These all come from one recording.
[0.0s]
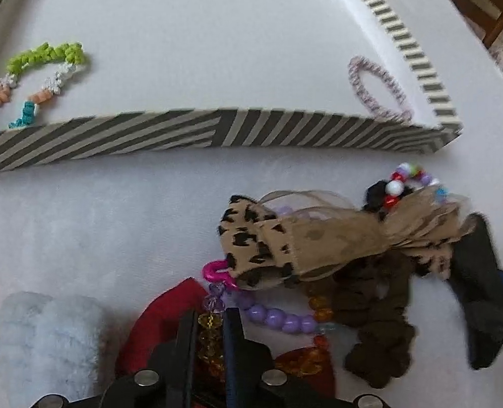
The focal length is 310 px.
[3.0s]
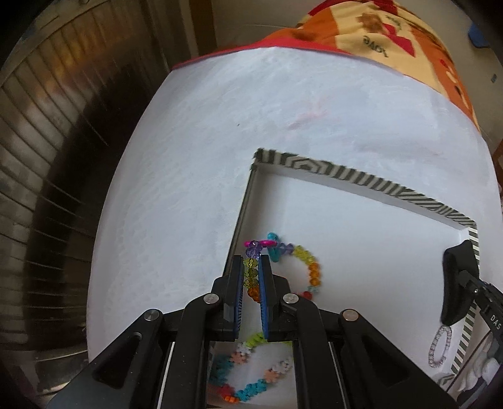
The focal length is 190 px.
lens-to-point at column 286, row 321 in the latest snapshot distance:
0.068m
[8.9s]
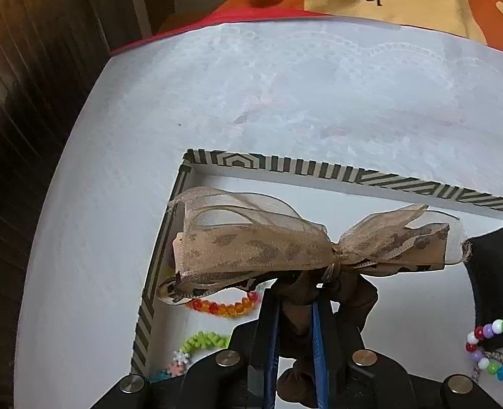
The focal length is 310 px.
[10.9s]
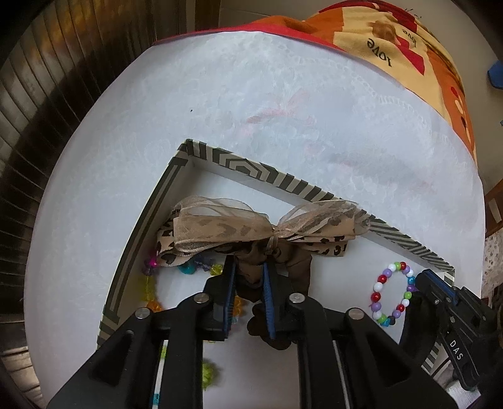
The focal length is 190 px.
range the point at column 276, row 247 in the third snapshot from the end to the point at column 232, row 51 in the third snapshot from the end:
0.261m
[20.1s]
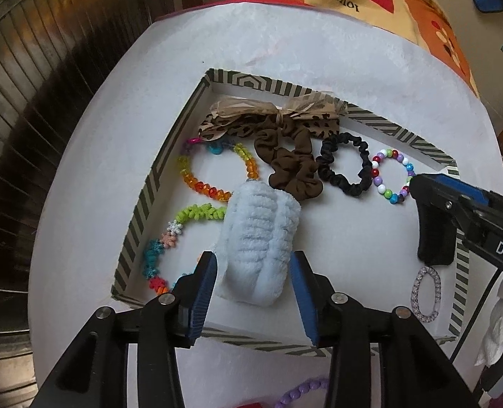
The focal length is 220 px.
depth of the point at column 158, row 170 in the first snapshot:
0.149m
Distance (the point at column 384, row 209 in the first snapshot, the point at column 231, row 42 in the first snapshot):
0.147m
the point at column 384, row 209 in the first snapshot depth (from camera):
0.168m
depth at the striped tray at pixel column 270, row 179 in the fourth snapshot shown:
0.132m
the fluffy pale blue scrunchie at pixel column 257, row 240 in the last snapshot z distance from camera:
0.135m
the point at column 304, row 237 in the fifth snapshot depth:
0.180m
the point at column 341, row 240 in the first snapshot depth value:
0.122m
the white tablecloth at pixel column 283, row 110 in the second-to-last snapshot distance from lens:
0.169m
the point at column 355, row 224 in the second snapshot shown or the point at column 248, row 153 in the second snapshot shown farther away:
the point at column 248, row 153 in the second snapshot shown
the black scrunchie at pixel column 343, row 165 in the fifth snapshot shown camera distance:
0.207m
